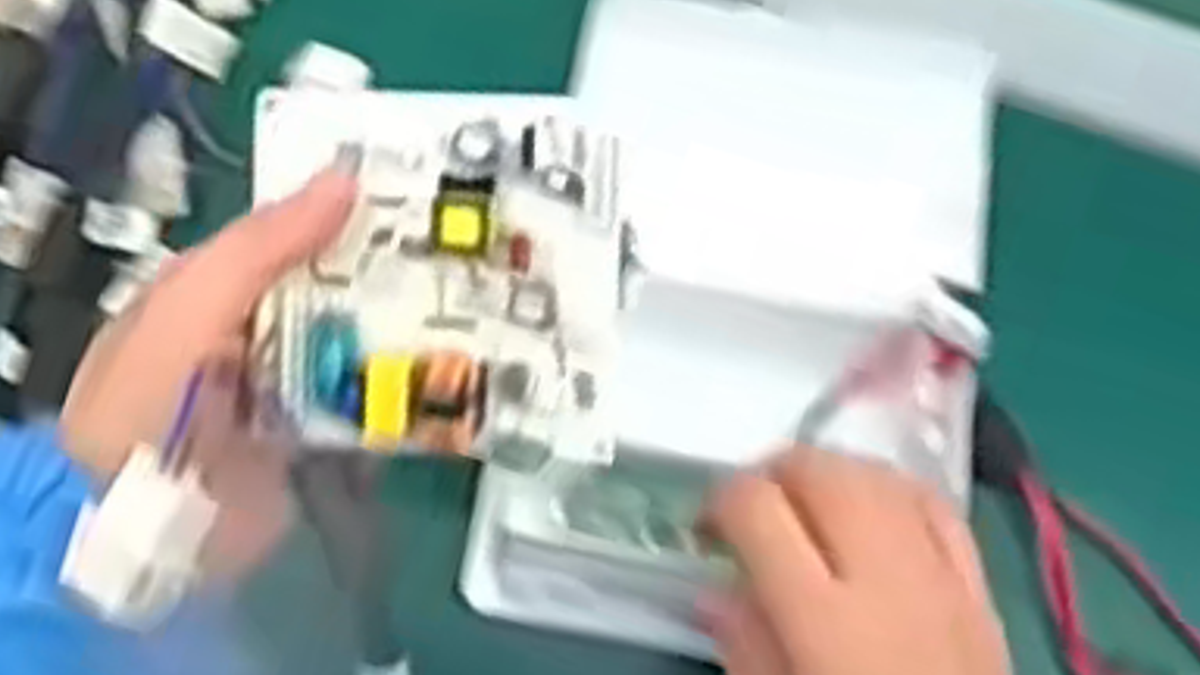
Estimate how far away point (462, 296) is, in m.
0.404
